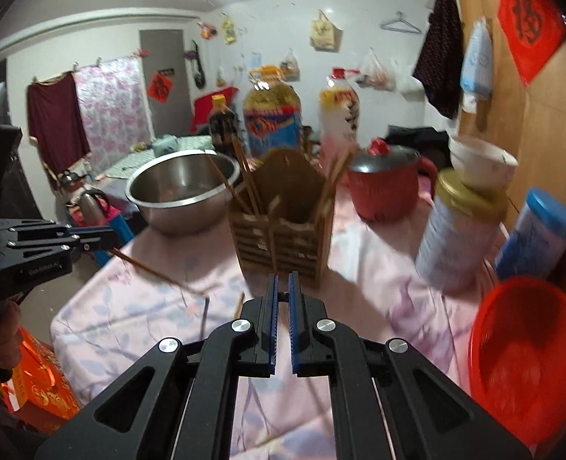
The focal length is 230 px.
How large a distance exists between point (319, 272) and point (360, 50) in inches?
97.48

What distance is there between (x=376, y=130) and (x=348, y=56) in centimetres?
87.8

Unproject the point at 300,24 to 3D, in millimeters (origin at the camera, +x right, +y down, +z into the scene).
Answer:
(184, -2217, 1777)

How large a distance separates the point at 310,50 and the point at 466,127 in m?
1.976

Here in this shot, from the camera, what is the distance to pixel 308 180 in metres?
0.314

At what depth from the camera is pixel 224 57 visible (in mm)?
2319

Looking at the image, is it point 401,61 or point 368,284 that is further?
point 401,61

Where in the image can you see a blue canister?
(537, 232)

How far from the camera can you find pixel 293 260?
1.091 ft

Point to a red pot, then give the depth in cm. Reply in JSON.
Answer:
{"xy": [386, 183], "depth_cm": 39.4}

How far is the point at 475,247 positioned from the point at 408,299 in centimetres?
13.4

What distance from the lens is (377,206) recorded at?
0.432 m

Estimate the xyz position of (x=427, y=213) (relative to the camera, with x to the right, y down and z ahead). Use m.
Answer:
(0.327, -0.036, 0.452)

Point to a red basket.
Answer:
(525, 353)

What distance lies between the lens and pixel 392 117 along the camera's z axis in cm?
206.6

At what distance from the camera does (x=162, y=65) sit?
209.4 cm

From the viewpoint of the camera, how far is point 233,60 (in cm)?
231.5

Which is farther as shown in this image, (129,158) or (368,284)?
(129,158)

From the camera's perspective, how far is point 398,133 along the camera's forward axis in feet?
2.414

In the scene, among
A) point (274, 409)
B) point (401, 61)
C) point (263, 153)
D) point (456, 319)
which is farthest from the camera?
point (401, 61)
